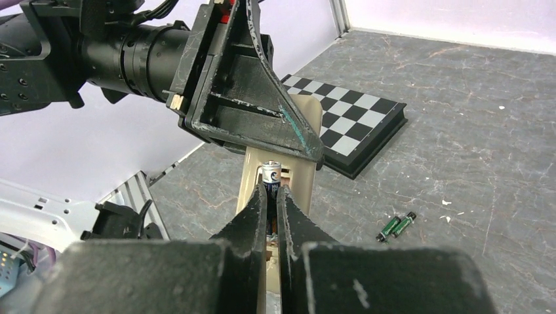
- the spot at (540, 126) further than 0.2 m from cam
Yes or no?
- yes
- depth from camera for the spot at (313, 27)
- 83.0 cm
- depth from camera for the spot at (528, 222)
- 33.1 cm
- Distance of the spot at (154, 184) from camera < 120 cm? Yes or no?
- yes
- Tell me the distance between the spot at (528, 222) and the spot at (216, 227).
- 44.5 cm
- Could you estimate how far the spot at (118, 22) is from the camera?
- 20.8 cm
